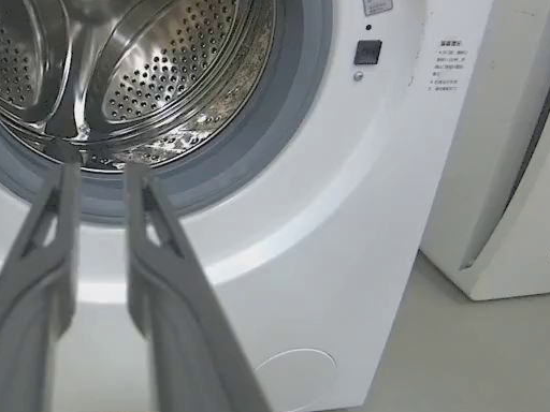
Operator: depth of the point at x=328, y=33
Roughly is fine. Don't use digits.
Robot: Forty-seven centimetres.
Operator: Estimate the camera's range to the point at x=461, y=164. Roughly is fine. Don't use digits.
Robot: Ninety-eight centimetres.
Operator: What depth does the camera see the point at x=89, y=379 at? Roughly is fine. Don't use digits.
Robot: Fifty-six centimetres.
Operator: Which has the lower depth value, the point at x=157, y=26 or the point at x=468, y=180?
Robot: The point at x=157, y=26.
